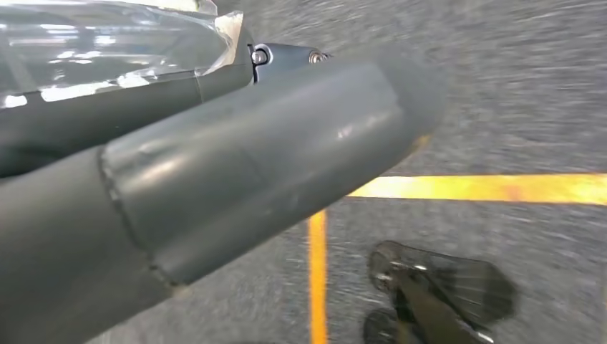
The distance between the camera and the surface at (485,256) comes out to 42.0 cm.
In the real scene, the surface at (487,324) and the surface at (253,269) are separated by 42.5 cm, point to point.
The depth of the surface at (588,117) is 35.6 cm.
Along the viewing axis, the surface at (253,269) lies beyond the surface at (487,324) by 22.7 cm.
The camera sees the surface at (535,23) at a depth of 37.7 cm.
